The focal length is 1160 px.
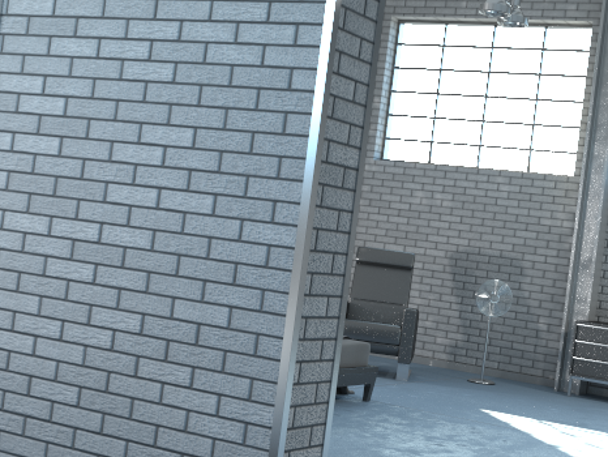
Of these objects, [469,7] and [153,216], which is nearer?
[153,216]

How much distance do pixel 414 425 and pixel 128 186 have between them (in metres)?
3.89

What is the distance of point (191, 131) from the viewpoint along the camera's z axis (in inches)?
156

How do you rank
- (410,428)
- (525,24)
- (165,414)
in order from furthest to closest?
1. (525,24)
2. (410,428)
3. (165,414)

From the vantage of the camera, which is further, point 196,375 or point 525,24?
point 525,24

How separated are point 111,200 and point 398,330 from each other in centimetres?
597

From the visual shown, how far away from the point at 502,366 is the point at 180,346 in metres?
7.55

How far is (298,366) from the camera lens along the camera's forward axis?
12.2ft

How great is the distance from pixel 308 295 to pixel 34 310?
1117 mm

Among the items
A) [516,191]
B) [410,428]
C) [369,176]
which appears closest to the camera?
[410,428]

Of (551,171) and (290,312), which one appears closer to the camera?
(290,312)

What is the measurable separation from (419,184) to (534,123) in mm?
1320

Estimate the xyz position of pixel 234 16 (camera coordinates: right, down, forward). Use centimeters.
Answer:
(-23, -70, 390)

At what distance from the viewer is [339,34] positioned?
373cm

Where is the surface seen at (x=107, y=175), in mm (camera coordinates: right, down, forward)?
(-678, -184, 4144)

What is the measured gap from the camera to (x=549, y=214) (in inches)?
429

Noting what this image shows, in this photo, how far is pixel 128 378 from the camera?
4027mm

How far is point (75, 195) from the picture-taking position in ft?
13.8

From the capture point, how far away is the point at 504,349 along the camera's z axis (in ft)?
36.3

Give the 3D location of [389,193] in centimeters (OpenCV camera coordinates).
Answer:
(88, -35, 1186)

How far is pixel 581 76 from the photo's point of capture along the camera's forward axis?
1101cm

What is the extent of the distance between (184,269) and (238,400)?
48 cm

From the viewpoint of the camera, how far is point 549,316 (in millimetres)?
10822
